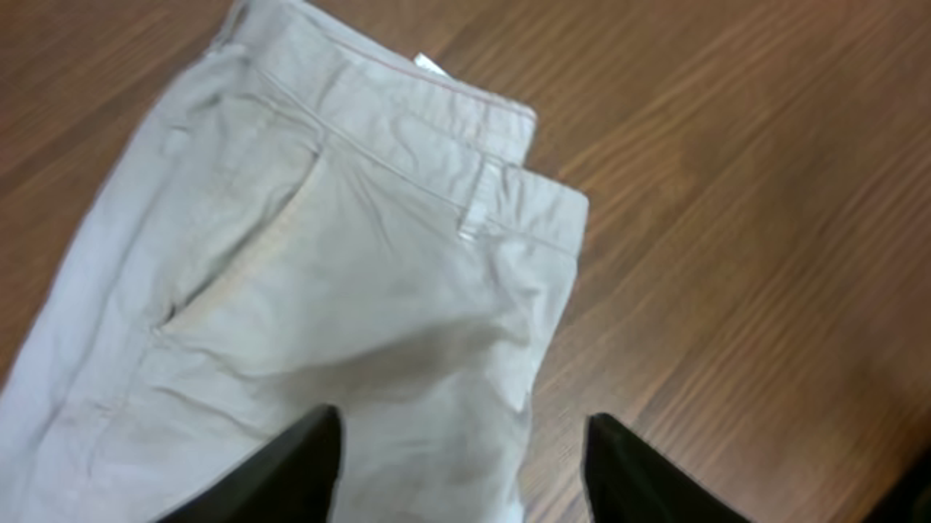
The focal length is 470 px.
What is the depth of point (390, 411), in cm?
29.8
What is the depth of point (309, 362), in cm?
29.0
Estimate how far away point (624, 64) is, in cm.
34.3
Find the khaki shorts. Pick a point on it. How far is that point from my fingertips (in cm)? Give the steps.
Where the fingertips would meet: pixel (462, 429), depth ≈ 9.5 cm
Khaki shorts: pixel (325, 252), depth ≈ 28.4 cm
Ahead = object depth − fingertip depth = 28.4 − 9.5 = 18.9 cm
Right of the fingertips ≈ -8.4 cm
Down from the fingertips ≈ -4.0 cm
Distance = √(ahead² + right² + down²) = √(18.9² + (-8.4)² + (-4.0)²) = 21.1 cm
